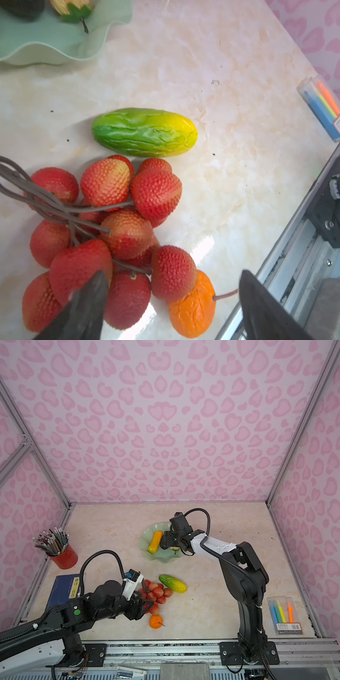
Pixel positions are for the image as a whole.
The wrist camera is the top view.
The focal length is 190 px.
Exercise: find the lateral displacement from the fingertips to the small orange near <192, 309>. In millimetres, please.
17 millimeters to the right
How far is the small orange near <192, 309> from the tool's pointing line, up or down, in the wrist camera image? In millimetres, please.
80 millimeters down
